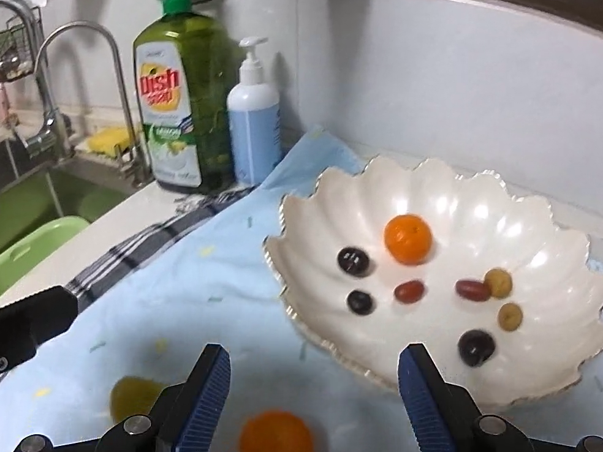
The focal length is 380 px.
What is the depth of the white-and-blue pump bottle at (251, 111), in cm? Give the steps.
True size ≈ 5.9 cm
Opposite edges: (227, 113), (279, 110)
Apparent size = √((279 - 227)² + (113 - 110)²) = 52 px
Depth = focal length · true size / apparent size = 380 · 5.9 / 52 = 43.1 cm
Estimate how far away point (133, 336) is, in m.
0.281
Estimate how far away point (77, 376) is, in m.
0.244
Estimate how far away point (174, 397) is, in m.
0.088
